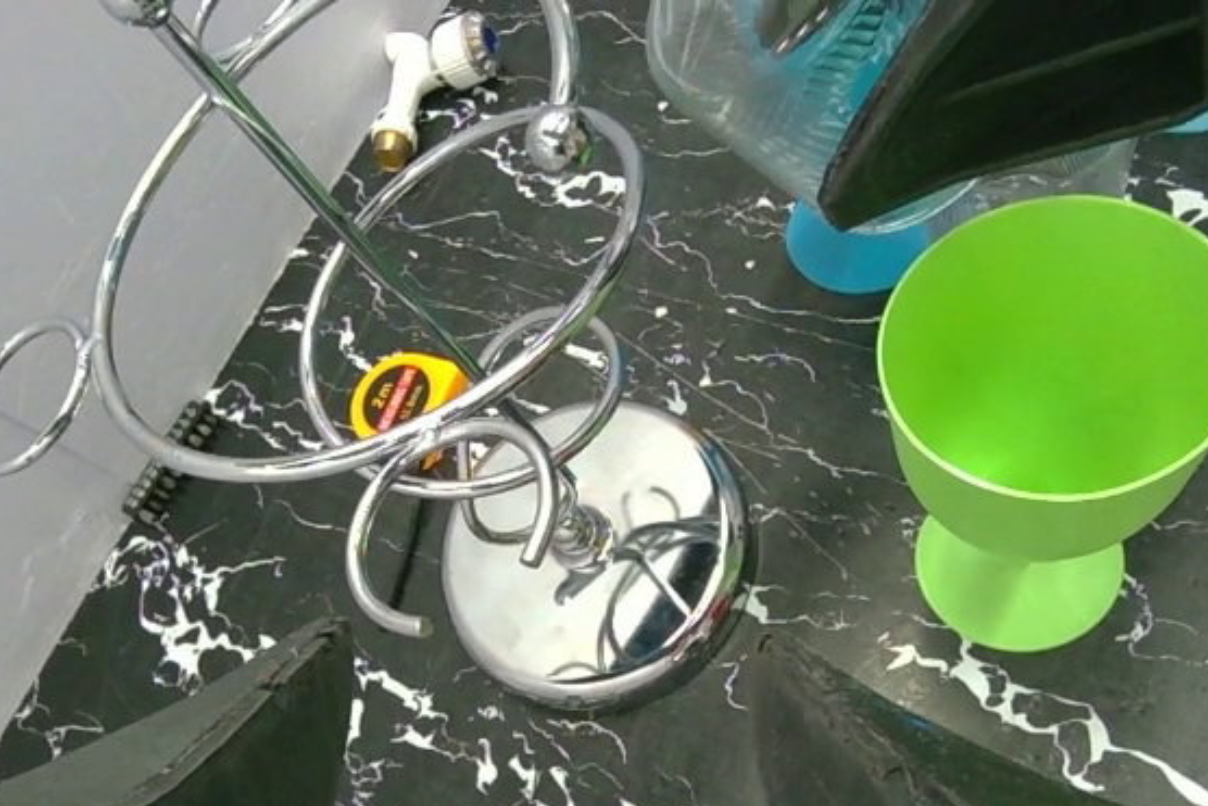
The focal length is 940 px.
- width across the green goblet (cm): 8
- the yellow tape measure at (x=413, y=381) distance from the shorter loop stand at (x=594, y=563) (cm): 15
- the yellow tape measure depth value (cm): 49
